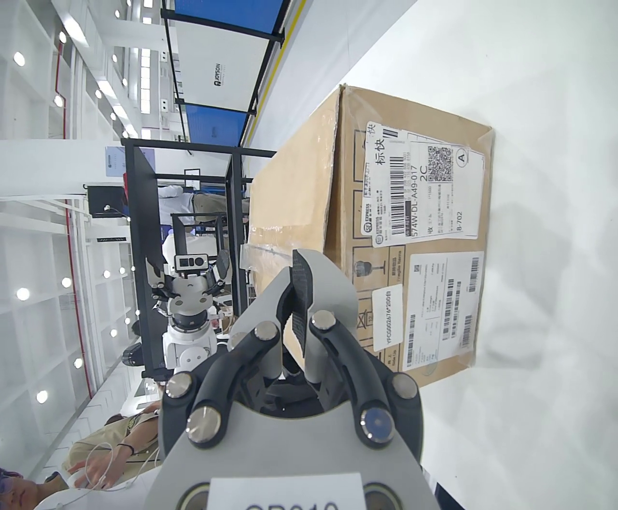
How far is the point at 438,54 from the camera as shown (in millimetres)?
239

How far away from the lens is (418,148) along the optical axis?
0.534ft

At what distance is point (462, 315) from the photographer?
0.211m

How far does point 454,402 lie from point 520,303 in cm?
14.2

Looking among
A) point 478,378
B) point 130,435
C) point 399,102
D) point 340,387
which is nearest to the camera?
point 340,387

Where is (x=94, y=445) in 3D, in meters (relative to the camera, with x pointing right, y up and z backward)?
(-0.656, -0.605, -0.673)

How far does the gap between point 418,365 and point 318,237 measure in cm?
13.9

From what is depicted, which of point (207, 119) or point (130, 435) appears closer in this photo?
point (130, 435)

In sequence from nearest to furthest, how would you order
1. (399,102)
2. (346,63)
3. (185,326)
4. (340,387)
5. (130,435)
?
1. (340,387)
2. (399,102)
3. (185,326)
4. (130,435)
5. (346,63)

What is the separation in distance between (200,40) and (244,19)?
45.1 centimetres

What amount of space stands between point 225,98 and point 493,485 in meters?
3.351

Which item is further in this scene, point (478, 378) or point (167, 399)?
point (478, 378)

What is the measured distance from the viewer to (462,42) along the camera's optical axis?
0.698ft

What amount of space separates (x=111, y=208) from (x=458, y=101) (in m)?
3.786

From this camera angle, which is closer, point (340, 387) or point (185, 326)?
point (340, 387)

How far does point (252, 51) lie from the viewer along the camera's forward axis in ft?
6.833

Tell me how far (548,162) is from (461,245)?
88 millimetres

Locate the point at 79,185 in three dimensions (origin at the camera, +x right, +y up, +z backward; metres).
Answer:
(-2.876, 0.853, -2.855)

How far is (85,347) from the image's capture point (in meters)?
3.825

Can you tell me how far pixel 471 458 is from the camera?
23.3 cm

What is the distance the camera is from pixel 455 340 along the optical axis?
0.212 metres

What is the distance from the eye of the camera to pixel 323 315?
0.082 meters

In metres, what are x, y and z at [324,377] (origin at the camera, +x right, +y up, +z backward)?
(0.007, -0.044, -0.082)
